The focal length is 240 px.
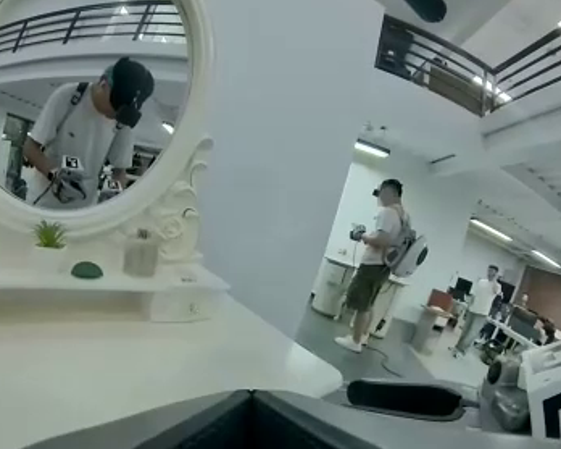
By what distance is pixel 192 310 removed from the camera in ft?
1.55

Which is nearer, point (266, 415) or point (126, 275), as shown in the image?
point (266, 415)

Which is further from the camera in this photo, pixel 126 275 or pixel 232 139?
pixel 232 139

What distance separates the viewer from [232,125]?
30.96 inches

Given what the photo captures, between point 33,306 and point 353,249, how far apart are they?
11.541ft

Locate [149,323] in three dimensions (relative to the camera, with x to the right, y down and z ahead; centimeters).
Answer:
(-26.4, 19.4, 41.7)

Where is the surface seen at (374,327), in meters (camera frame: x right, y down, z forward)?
(1.187, 1.222, 2.743)

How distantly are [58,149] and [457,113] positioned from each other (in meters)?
3.33

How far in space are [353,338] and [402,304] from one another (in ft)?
5.19

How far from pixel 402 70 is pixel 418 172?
1.56 m

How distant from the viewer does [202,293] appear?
482mm

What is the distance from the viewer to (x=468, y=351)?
11.596 feet

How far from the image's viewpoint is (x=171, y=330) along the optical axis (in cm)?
42.2

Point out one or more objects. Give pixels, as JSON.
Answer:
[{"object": "oval mirror", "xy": [79, 83]}]

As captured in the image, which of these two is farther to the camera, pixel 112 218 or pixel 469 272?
pixel 469 272

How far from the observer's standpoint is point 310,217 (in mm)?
872

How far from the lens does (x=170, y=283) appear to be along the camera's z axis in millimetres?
435

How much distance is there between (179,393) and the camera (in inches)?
10.59
